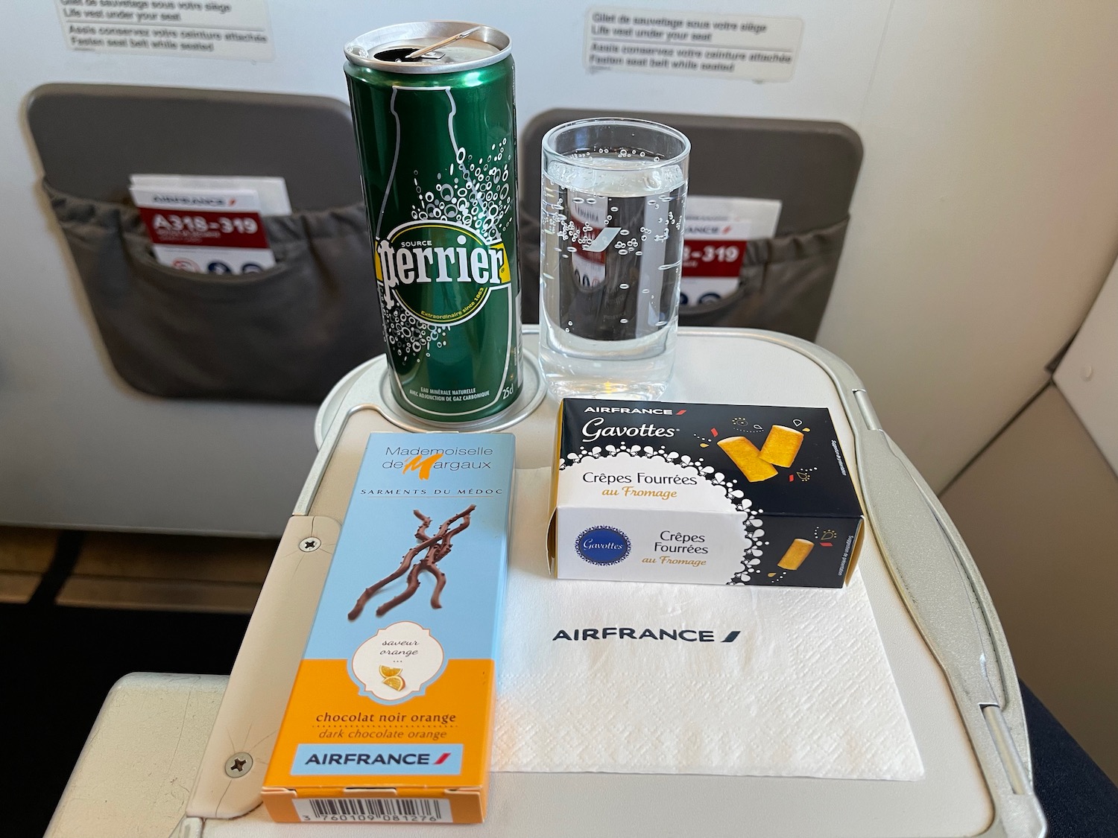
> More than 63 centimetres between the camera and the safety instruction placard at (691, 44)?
Nope.
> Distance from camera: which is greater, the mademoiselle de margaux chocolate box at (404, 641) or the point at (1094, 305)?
The point at (1094, 305).
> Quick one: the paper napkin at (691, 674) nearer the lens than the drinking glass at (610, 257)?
Yep.
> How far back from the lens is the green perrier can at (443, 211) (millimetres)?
328 millimetres.
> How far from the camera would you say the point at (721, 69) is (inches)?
18.7 inches.
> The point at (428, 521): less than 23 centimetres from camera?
Nope.
